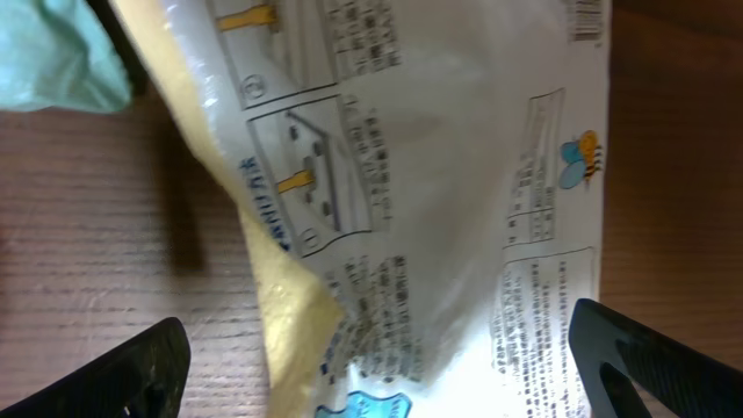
claw tip to the white packet distance: 2.3 inches
depth to the barcode: 3.6 inches
the barcode lateral displacement: 2.2 inches to the right
vertical aim offset for the barcode, gripper frame: 2.8 inches up
